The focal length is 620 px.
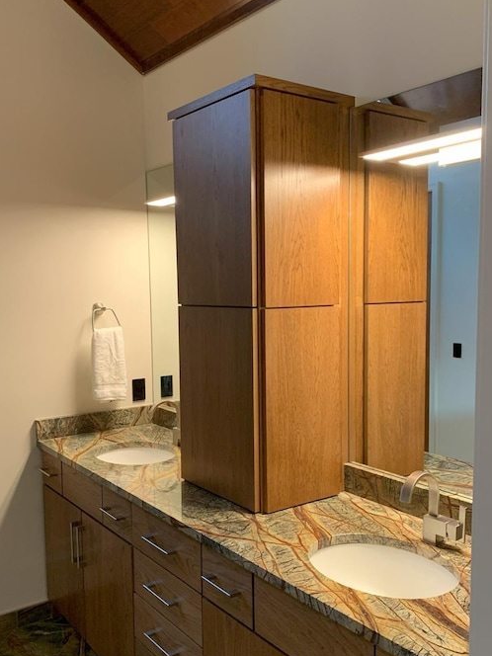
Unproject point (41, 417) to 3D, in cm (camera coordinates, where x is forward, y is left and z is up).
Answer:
(291, 98, -43)

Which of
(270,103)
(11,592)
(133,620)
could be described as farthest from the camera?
(11,592)

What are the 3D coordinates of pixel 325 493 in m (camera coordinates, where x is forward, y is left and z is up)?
(2.07, -0.27, -0.56)

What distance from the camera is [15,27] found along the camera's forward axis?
2.81m

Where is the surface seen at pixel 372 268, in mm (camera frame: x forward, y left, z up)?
(2069, -422, 198)

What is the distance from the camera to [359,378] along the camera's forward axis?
2119 millimetres

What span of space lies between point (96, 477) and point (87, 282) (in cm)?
106

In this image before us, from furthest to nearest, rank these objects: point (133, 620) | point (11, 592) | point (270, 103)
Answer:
point (11, 592)
point (133, 620)
point (270, 103)

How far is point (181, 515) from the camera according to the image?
1.90 metres

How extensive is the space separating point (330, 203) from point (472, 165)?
0.45 m

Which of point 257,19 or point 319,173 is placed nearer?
point 319,173

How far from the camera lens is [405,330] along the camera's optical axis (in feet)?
6.50

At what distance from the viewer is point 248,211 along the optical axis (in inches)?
73.5

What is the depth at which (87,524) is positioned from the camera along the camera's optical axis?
8.21 feet

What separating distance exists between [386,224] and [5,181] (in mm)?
1754

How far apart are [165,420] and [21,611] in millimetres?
1129

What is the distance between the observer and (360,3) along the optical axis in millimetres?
2035

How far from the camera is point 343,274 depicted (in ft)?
6.83

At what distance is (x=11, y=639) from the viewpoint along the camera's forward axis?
2.72 m

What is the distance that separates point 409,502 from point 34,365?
1.86 metres

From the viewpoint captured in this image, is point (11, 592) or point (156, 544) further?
point (11, 592)

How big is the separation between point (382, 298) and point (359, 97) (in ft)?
2.18

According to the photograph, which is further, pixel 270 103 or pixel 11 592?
pixel 11 592
